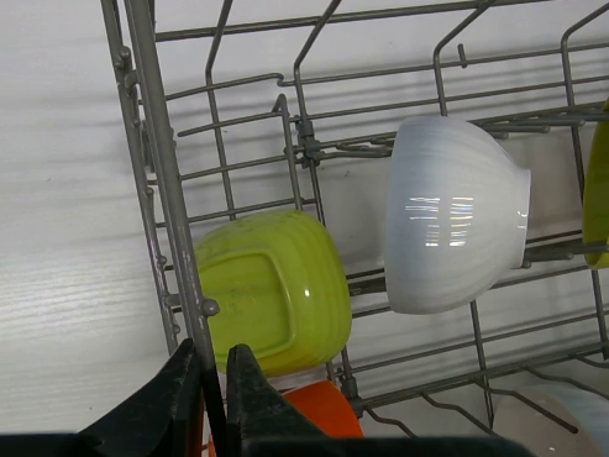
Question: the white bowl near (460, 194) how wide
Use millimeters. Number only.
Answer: 71

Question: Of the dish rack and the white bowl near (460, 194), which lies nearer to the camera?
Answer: white bowl

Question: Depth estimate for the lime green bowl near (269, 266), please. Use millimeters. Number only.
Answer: 258

